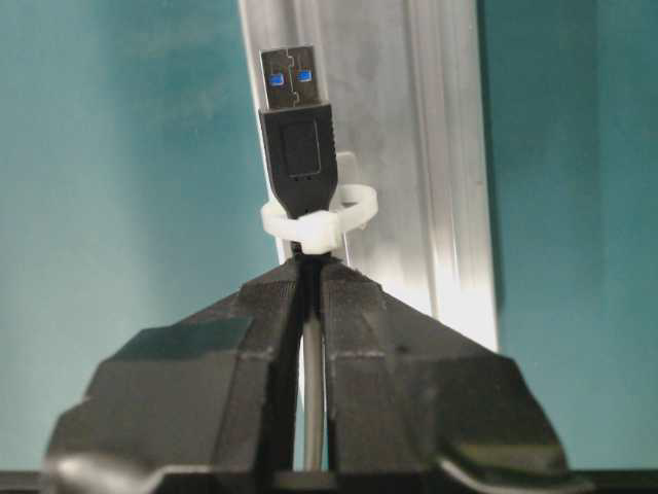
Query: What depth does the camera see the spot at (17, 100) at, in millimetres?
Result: 193
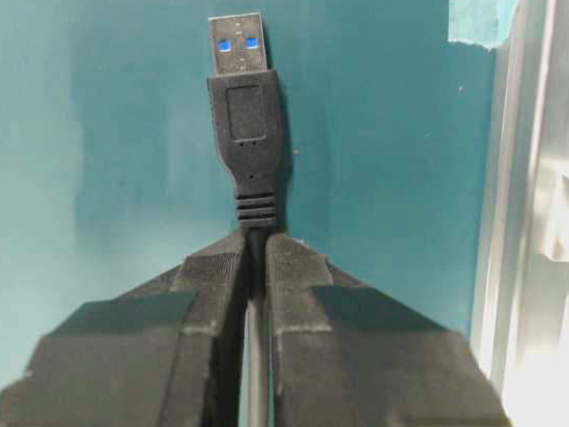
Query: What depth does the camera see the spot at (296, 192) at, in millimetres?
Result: 161
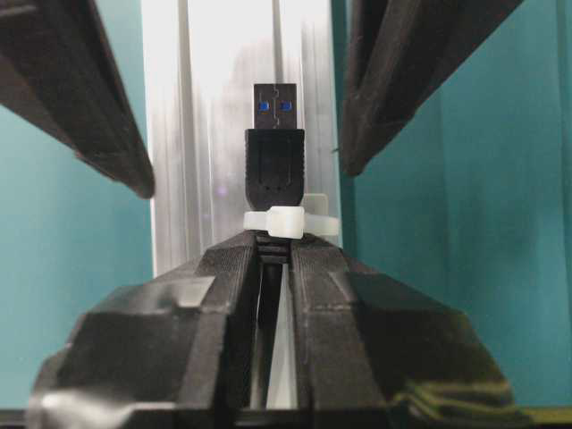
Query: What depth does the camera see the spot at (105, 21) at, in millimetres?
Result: 208
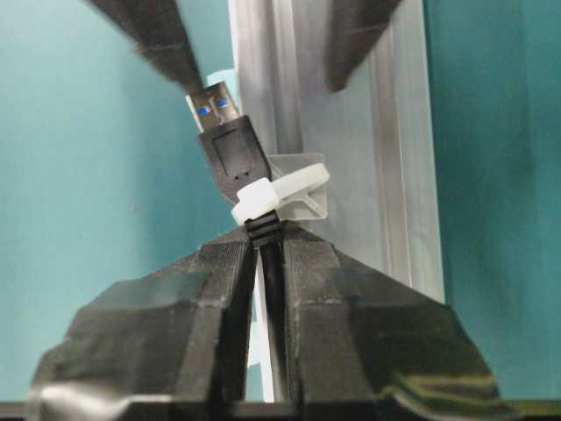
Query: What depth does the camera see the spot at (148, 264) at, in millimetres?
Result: 208
